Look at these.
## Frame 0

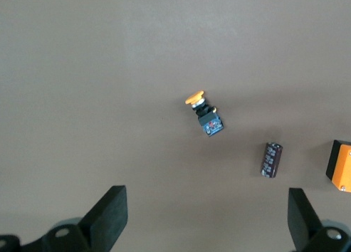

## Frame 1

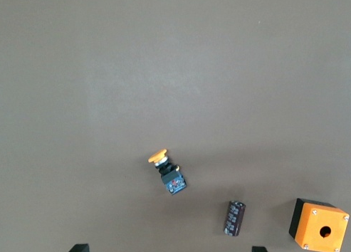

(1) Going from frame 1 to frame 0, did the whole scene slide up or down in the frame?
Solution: up
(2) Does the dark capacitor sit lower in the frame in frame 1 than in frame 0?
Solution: yes
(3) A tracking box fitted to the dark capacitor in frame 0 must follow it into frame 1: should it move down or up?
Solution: down
